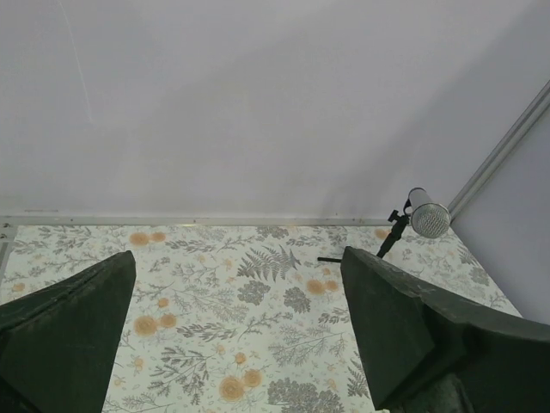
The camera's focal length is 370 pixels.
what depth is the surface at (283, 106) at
72.0 cm.
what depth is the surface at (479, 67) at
78.9 cm.
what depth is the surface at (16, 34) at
50.6 cm.
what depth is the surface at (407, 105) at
80.6 cm.
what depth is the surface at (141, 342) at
60.2 cm.
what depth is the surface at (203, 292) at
70.8 cm.
